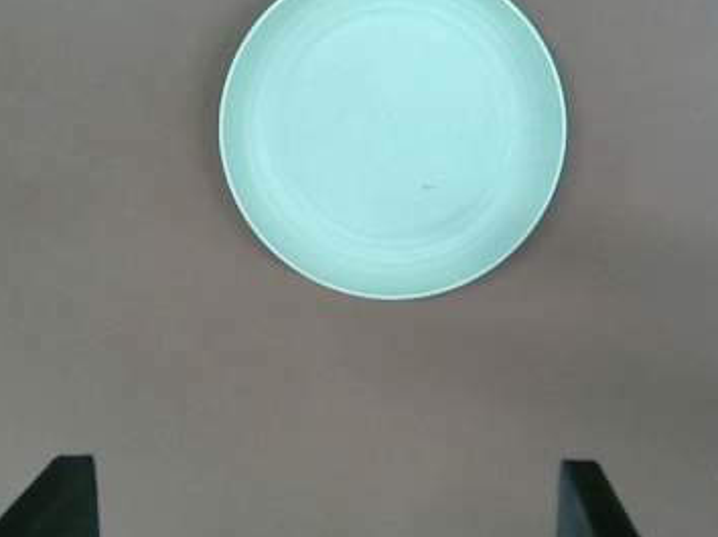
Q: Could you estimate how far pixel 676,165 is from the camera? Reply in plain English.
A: The z-distance from the camera to pixel 676,165 is 0.525 m.
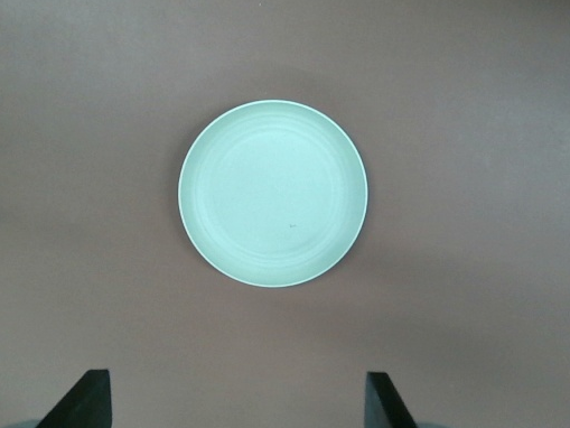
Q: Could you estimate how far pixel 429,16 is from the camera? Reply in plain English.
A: The z-distance from the camera to pixel 429,16 is 0.508 m.
